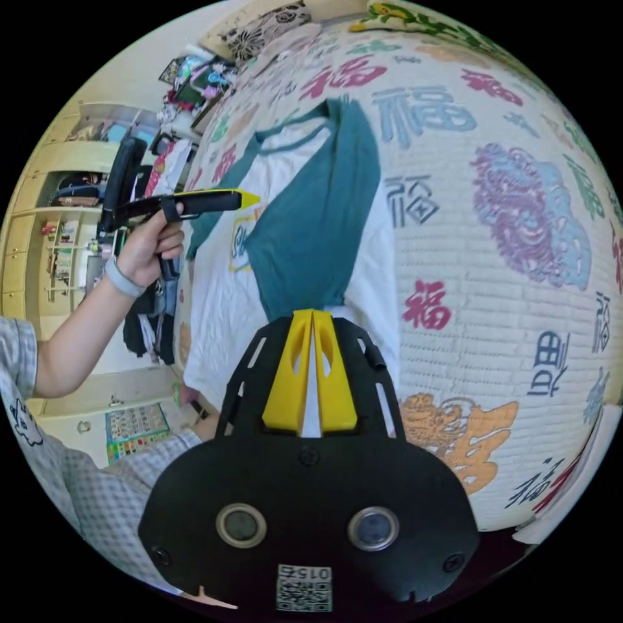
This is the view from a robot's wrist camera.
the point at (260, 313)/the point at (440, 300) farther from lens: The point at (260, 313).
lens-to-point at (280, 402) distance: 65 mm.
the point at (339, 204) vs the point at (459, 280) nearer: The point at (459, 280).
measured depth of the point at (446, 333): 132 mm.
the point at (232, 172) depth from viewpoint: 300 mm.
